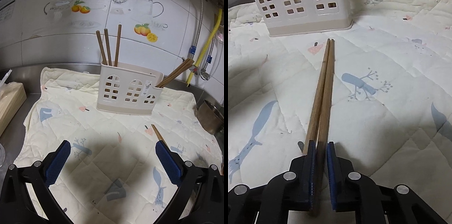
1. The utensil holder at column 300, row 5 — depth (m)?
0.236
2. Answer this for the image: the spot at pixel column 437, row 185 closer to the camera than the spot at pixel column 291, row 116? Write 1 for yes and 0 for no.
1
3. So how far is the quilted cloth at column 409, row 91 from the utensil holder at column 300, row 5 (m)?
0.238
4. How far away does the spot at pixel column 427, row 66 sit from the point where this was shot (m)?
0.182
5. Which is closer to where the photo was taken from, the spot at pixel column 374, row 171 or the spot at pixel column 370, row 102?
spot at pixel column 374, row 171
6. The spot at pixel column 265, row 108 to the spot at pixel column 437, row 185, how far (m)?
0.188
